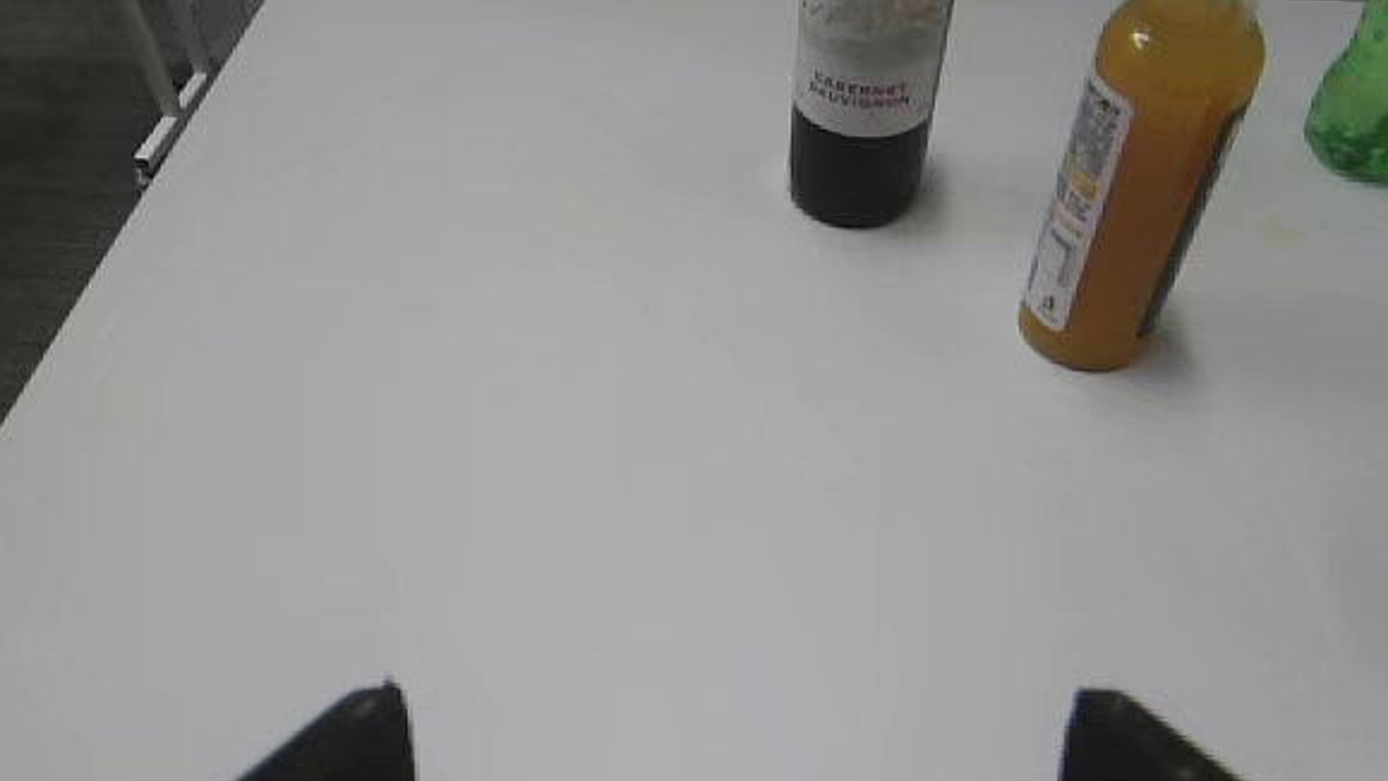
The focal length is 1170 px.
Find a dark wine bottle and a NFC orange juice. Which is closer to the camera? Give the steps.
Dark wine bottle: at (883, 65), depth ≈ 47.5 cm
NFC orange juice: at (1139, 161), depth ≈ 40.3 cm
Depths: 40.3 < 47.5
Closer: NFC orange juice
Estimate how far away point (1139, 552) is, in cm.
41.6
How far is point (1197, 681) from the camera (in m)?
0.383
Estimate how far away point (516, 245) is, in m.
0.534
